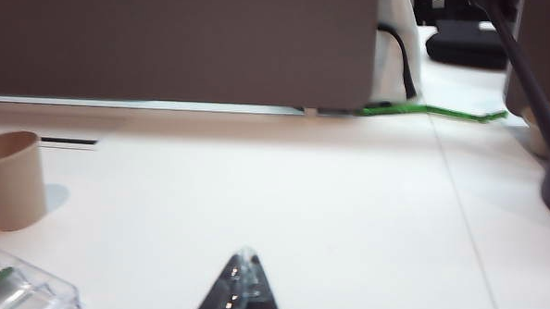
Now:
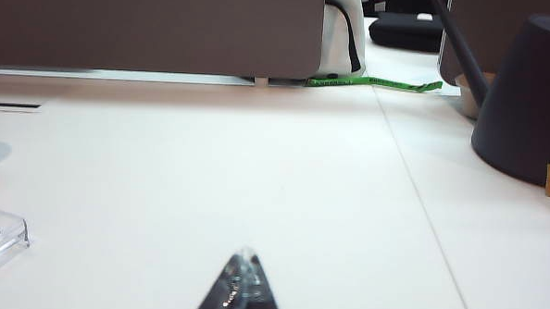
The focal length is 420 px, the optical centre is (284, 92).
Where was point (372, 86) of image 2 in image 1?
[429, 115]
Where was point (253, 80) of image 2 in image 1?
[302, 110]
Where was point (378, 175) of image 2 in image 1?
[434, 233]
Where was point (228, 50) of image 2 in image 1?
[276, 81]
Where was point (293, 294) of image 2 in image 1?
out of view
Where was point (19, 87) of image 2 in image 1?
[80, 119]
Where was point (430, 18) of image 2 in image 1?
[493, 28]
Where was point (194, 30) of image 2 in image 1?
[243, 61]
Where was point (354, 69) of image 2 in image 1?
[409, 96]
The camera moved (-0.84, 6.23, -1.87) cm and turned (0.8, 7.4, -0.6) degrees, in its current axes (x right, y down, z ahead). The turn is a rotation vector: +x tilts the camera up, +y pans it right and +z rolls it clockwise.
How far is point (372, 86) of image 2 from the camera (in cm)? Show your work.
Same point in image 1: (429, 115)
Lens distortion: small
With the camera's turn undone = (429, 115) rotated by (-0.8, -7.4, 0.6) degrees = (370, 121)
Disparity in y = 121 - 86 = 35 px
Pixels from centre = 121 - 92 = 29 px
Depth = (focal length * move down - pixels from centre * move ahead) / disparity = (420 * 6.23 - 29 * (-1.87)) / 35 = (2616.6 - (-54.23)) / 35 = 2670.83 / 35 = 76.3 cm
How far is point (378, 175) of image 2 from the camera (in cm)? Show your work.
Same point in image 1: (434, 233)
Lens distortion: small
With the camera's turn undone = (434, 233) rotated by (-0.8, -7.4, 0.6) degrees = (374, 236)
Disparity in y = 236 - 175 = 61 px
Pixels from centre = 236 - 92 = 144 px
Depth = (focal length * move down - pixels from centre * move ahead) / disparity = (420 * 6.23 - 144 * (-1.87)) / 61 = (2616.6 - (-269.28)) / 61 = 2885.88 / 61 = 47.3 cm
